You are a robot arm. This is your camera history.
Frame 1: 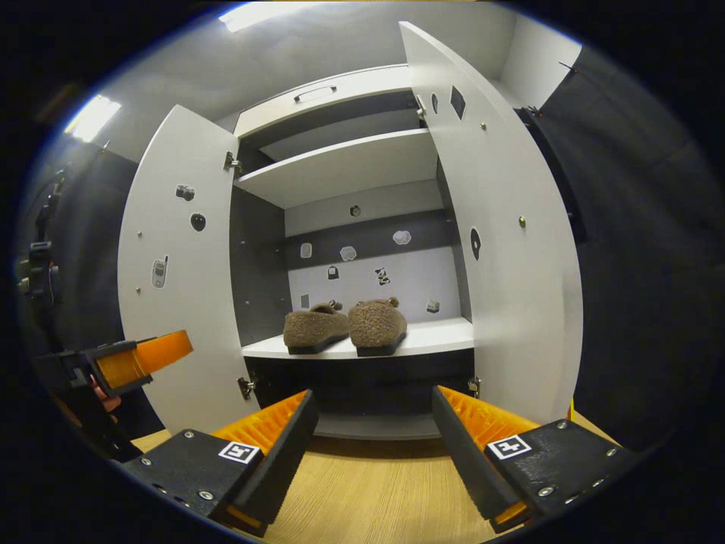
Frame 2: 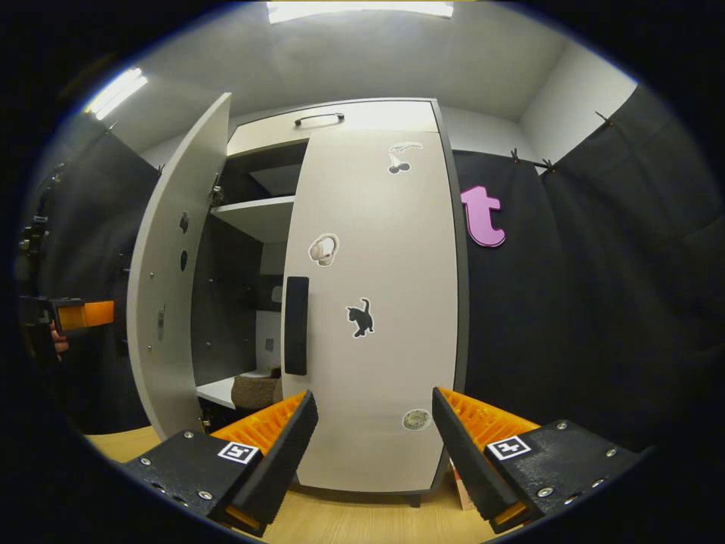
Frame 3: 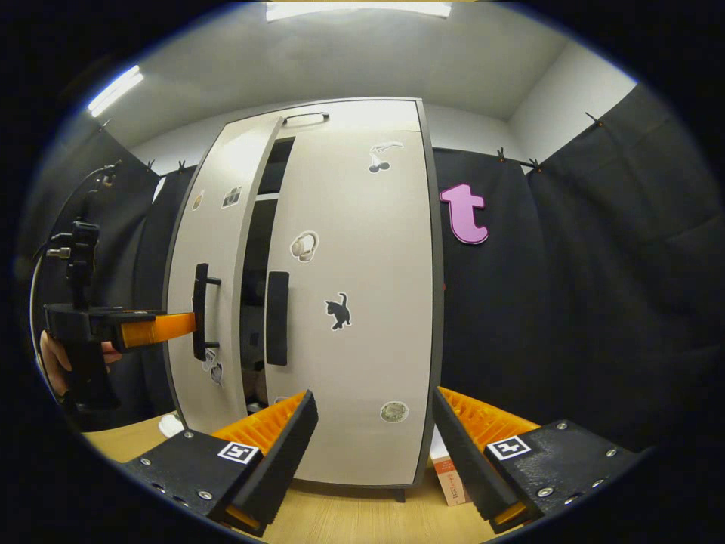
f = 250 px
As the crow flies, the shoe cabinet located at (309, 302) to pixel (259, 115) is 22.9 inches.
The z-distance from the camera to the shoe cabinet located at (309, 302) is 13.7 inches.
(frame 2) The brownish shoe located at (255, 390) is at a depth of 13.2 inches.
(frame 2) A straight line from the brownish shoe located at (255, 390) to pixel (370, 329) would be 9.4 inches long.
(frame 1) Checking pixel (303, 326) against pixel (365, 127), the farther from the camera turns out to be pixel (365, 127).
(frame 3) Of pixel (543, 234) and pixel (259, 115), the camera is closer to pixel (259, 115).
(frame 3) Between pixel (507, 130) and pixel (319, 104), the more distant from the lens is pixel (507, 130).
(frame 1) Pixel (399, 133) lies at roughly 16.2 inches from the camera.
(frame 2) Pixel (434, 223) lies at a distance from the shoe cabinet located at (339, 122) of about 13.7 inches.
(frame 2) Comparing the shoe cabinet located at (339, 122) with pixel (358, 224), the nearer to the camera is pixel (358, 224).
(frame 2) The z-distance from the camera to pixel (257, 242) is 27.0 inches.
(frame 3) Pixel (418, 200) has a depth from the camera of 14.8 inches.
